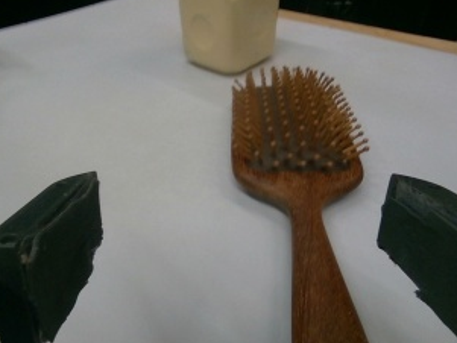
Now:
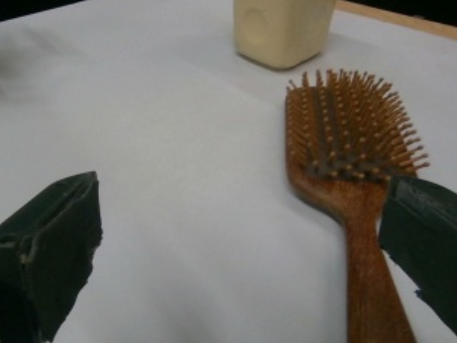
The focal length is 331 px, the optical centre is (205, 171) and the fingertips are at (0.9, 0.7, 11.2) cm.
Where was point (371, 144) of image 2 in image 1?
[311, 133]
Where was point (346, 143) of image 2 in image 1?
[287, 132]
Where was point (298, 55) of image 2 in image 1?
[246, 59]
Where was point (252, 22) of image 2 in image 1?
[199, 28]
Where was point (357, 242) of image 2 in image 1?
[301, 230]
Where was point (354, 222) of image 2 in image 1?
[298, 210]
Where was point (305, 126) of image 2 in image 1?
[247, 120]
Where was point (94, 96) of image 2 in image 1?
[42, 107]
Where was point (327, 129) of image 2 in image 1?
[267, 121]
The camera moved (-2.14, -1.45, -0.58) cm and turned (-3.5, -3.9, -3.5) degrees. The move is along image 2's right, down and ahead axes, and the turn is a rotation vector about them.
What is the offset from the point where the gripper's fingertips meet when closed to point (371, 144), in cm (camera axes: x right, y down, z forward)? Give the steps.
Same point in image 1: (311, 133)
Lens distortion: small
With the camera's turn undone = (311, 133) rotated by (3.5, 3.9, 3.5) degrees = (340, 119)
Shift in x = 340 − 371 = -31 px
Pixels from centre = 340 − 205 = 135 px
Depth = (focal length × move right − pixels from centre × move ahead) ÷ shift = (331 × (-2.14) − 135 × (-0.58)) ÷ (-31) = (-708.34 − (-78.3)) ÷ (-31) = -630.04 ÷ (-31) = 20.3 cm
Right of the camera = (x − centre x) × depth ÷ focal length = (371 − 205) × 20.3 ÷ 331 = 10.2 cm
Down from the camera = (y − centre y) × depth ÷ focal length = (144 − 171) × 20.3 ÷ 331 = -1.7 cm
From the fingertips = (right, down, depth) − fingertips = (10.2, -1.7, 20.3) − (0.9, 0.7, 11.2) = (9.3, -2.4, 9.1) cm
Would closing now pinch that exact spot? no
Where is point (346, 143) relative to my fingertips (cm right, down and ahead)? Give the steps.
Same point in image 1: (287, 132)
Lens distortion: small
With the camera's turn undone = (287, 132) rotated by (3.5, 3.9, 3.5) degrees = (315, 116)
Shift in x = 315 − 346 = -31 px
Pixels from centre = 315 − 205 = 110 px
Depth = (focal length × move right − pixels from centre × move ahead) ÷ shift = (331 × (-2.14) − 110 × (-0.58)) ÷ (-31) = (-708.34 − (-63.8)) ÷ (-31) = -644.54 ÷ (-31) = 20.8 cm
Right of the camera = (x − centre x) × depth ÷ focal length = (346 − 205) × 20.8 ÷ 331 = 8.9 cm
Down from the camera = (y − centre y) × depth ÷ focal length = (143 − 171) × 20.8 ÷ 331 = -1.8 cm
From the fingertips = (right, down, depth) − fingertips = (8.9, -1.8, 20.8) − (0.9, 0.7, 11.2) = (8.0, -2.5, 9.6) cm
Would closing now pinch that exact spot? no
